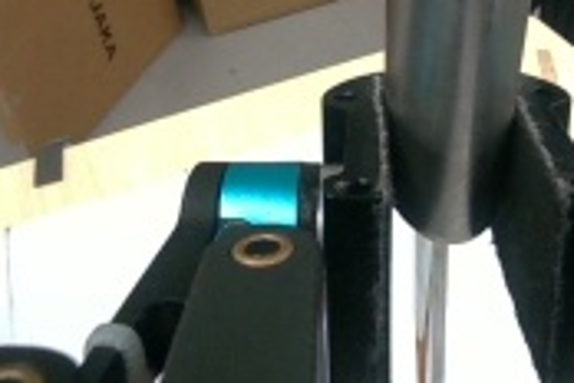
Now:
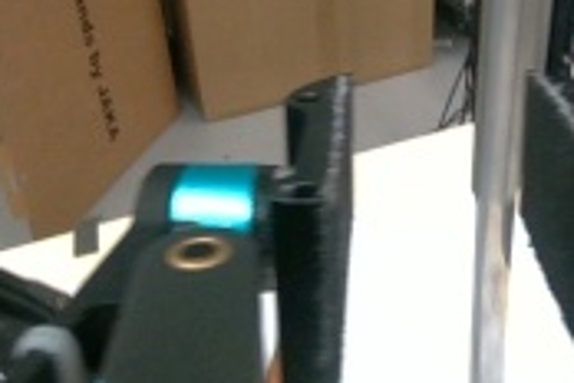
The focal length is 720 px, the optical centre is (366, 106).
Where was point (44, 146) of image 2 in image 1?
[35, 67]
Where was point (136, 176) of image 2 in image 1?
[139, 95]
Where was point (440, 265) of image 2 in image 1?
hidden
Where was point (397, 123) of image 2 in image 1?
hidden
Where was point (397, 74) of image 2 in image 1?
out of view
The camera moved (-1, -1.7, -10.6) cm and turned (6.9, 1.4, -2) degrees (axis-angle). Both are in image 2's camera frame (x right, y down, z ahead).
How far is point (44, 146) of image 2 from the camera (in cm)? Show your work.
In image 1: (35, 67)
Lens distortion: small
Corrected for the turn = (35, 67) rotated by (-6.9, -1.4, 2) degrees = (14, 142)
Parallax in x = 14 - 44 = -30 px
Pixels from centre = 14 - 366 = -352 px
Depth = (focal length * move right - pixels from centre * move ahead) / parallax = (720 * (-1) - (-352) * (-10.6)) / (-30) = (-720 - 3731.2) / (-30) = -4451.2 / (-30) = 148.4 cm
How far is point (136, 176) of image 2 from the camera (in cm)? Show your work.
In image 1: (139, 95)
Lens distortion: small
Corrected for the turn = (139, 95) rotated by (-6.9, -1.4, 2) degrees = (117, 174)
Parallax in x = 117 - 136 = -19 px
Pixels from centre = 117 - 366 = -249 px
Depth = (focal length * move right - pixels from centre * move ahead) / parallax = (720 * (-1) - (-249) * (-10.6)) / (-19) = (-720 - 2639.4) / (-19) = -3359.4 / (-19) = 176.8 cm
